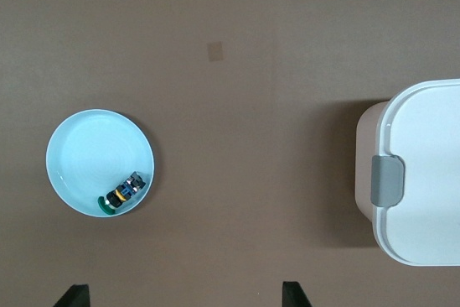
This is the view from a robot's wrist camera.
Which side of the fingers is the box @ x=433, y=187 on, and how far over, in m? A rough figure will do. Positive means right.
0.29
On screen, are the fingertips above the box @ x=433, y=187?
no
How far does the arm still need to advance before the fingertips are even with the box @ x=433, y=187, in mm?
235
